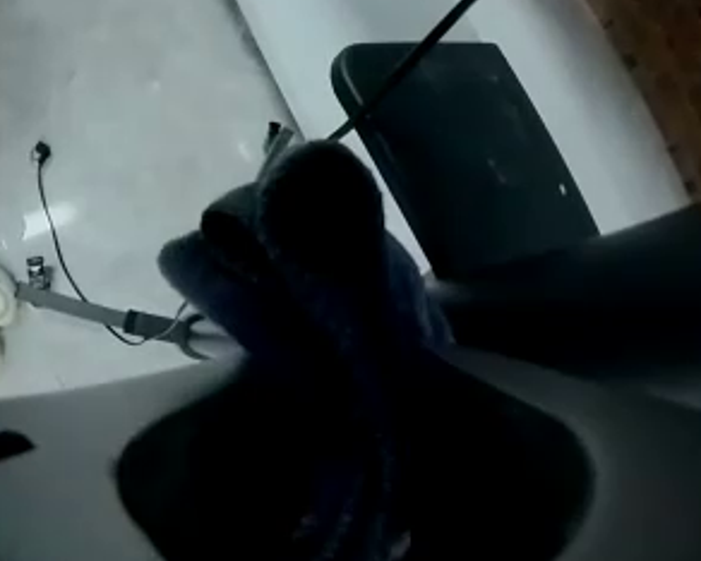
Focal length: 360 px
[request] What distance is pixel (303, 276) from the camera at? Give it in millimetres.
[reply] 76
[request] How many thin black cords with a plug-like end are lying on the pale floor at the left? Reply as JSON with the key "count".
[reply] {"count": 1}
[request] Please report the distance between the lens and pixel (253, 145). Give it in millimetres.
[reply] 786
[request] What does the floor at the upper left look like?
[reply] Pale, smooth and slightly shiny
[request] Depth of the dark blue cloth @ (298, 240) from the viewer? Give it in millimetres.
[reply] 75
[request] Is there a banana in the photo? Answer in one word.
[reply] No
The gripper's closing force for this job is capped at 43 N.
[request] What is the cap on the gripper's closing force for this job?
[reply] 43 N
